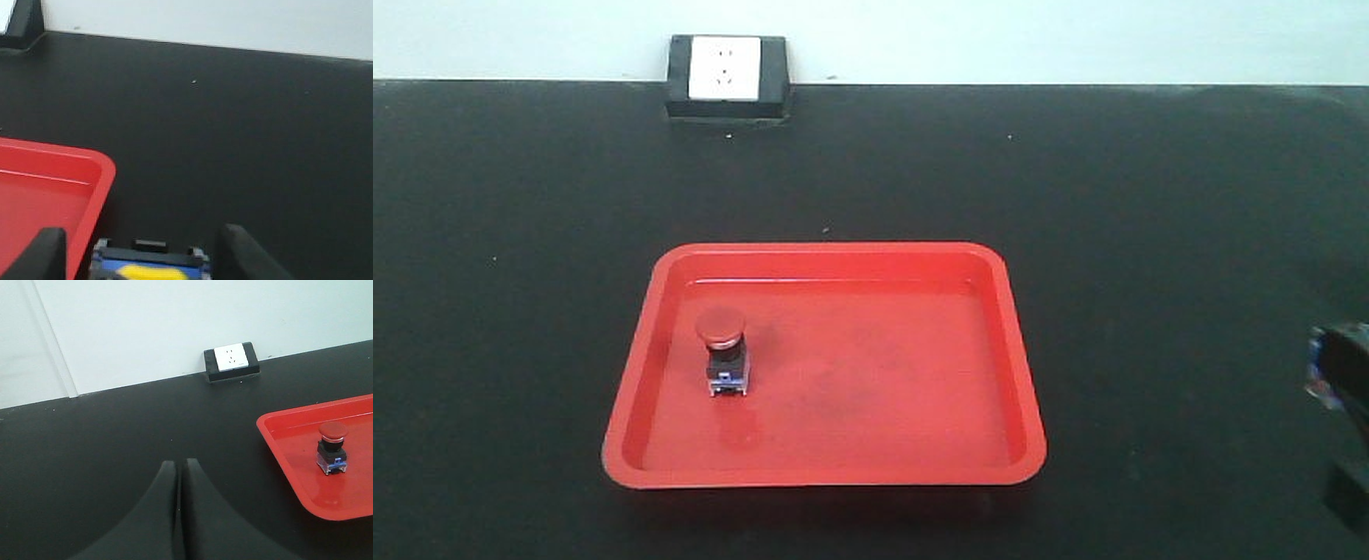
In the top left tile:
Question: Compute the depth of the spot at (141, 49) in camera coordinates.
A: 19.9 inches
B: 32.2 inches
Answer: B: 32.2 inches

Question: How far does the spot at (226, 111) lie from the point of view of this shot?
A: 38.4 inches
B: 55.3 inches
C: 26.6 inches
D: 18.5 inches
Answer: C: 26.6 inches

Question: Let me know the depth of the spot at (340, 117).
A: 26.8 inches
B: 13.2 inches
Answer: A: 26.8 inches

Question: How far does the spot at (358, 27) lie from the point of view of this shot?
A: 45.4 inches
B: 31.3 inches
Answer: B: 31.3 inches

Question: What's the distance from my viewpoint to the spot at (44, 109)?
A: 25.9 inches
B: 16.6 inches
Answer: A: 25.9 inches

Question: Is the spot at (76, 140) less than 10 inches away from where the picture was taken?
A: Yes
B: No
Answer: B: No

